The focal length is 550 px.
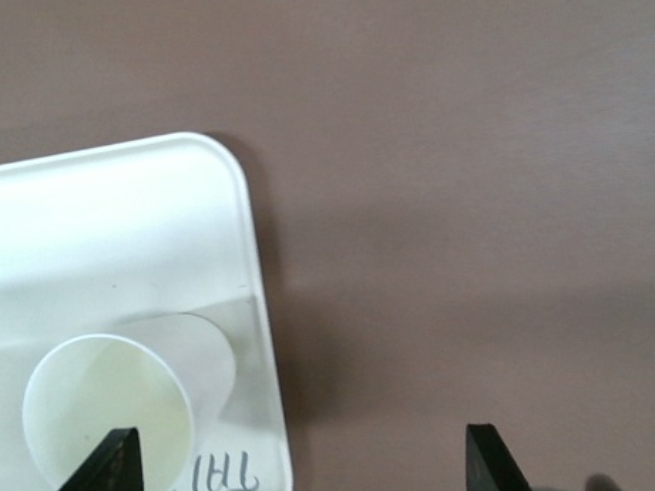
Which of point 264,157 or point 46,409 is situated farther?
point 264,157

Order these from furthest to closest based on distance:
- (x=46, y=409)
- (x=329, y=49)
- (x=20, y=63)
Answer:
(x=20, y=63) > (x=329, y=49) > (x=46, y=409)

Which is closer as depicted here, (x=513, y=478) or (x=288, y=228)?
(x=513, y=478)

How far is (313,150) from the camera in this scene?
0.943ft

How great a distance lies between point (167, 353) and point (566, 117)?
0.22 meters

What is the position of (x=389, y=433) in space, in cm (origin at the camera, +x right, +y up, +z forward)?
(3.3, -10.0, 29.5)

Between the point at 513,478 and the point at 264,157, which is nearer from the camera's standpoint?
the point at 513,478

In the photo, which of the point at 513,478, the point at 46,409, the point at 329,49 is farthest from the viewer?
the point at 329,49

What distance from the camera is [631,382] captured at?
271 millimetres

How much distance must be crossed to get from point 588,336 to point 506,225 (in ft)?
0.23

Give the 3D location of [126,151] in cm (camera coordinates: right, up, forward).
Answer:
(-10.9, 5.1, 29.8)

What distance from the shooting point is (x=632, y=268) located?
26.6 cm

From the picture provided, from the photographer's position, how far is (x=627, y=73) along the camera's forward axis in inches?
10.15

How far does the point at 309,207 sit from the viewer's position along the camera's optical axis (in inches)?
11.45

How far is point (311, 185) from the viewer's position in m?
0.29

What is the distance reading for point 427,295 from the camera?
0.28 metres

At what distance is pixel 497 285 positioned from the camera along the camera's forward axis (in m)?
0.28

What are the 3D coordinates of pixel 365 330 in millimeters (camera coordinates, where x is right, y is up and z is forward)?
(20, -45, 292)

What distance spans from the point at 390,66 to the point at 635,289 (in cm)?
16.4

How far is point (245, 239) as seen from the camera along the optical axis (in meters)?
0.29

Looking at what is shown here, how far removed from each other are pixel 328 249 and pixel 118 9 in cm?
17.4

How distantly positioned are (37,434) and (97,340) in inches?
1.80

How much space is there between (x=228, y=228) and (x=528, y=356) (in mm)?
169
